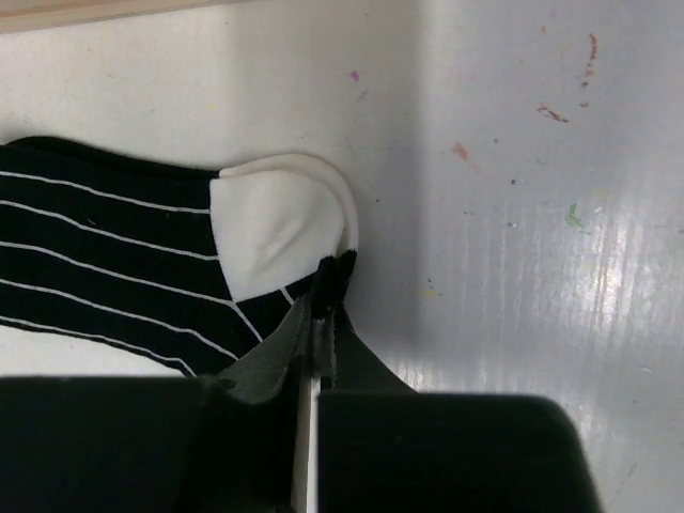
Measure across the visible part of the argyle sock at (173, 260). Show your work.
Actual size ≈ 8.2 cm
Edge pixels: (167, 365), (180, 168)
Size in the image = sqrt((180 - 167)^2 + (365 - 168)^2) = 197 px
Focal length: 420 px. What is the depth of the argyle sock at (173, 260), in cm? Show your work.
Distance = focal length * actual size / size in the image = 420 * 8.2 / 197 = 17.5 cm
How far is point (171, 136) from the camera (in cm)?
15.7
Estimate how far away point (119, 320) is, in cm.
17.5
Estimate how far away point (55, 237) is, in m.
0.174
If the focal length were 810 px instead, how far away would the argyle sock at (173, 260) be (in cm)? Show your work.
Distance = focal length * actual size / size in the image = 810 * 8.2 / 197 = 33.7 cm
